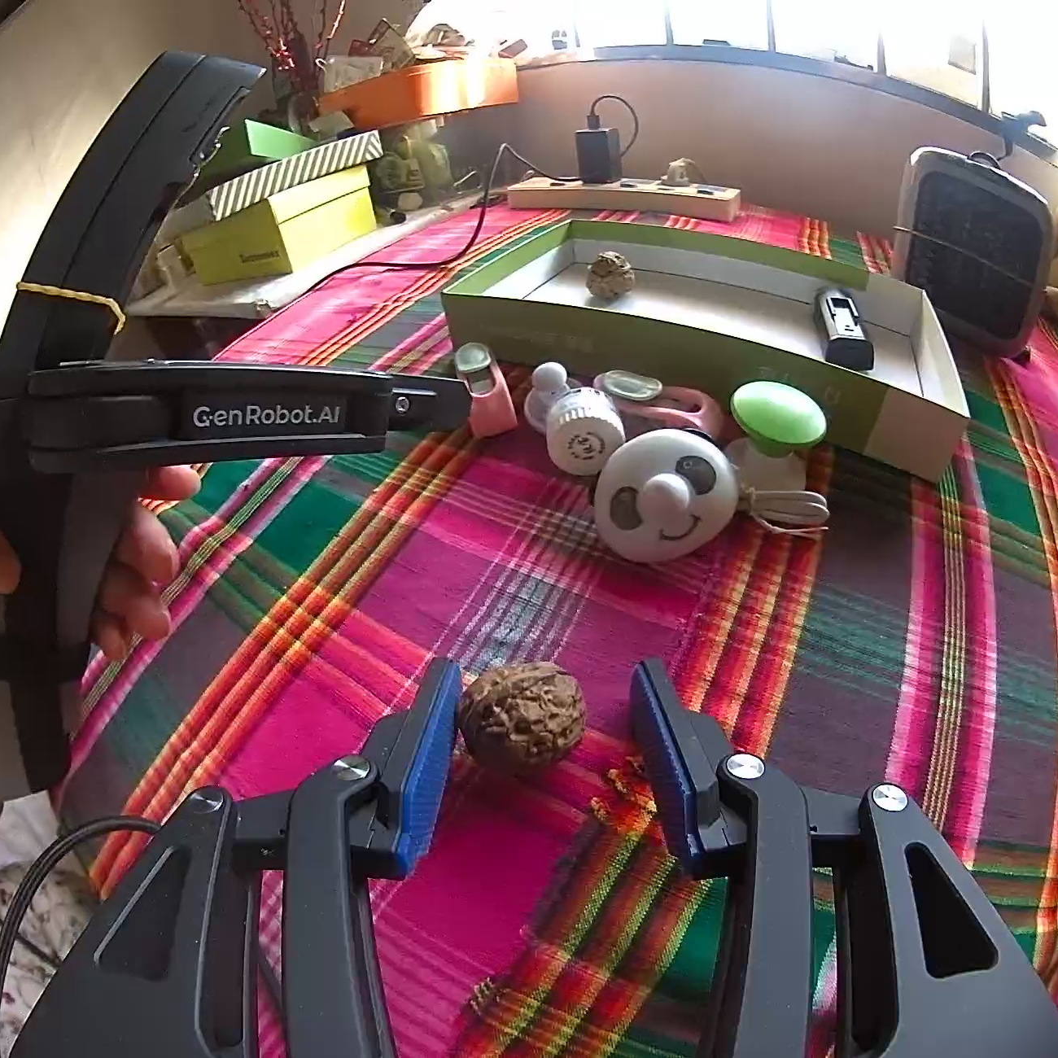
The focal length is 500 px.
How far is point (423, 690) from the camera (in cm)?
10.2
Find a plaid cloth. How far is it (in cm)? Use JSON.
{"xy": [950, 611], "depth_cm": 12.4}
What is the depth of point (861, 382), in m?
0.146
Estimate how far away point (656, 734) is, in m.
0.093
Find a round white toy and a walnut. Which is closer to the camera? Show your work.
Round white toy: pixel (665, 494), depth: about 13.7 cm
Walnut: pixel (520, 714), depth: about 10.0 cm
Comparison: 10.0 < 13.7
Closer: walnut
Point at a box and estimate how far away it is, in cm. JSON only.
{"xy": [290, 229], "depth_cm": 40.9}
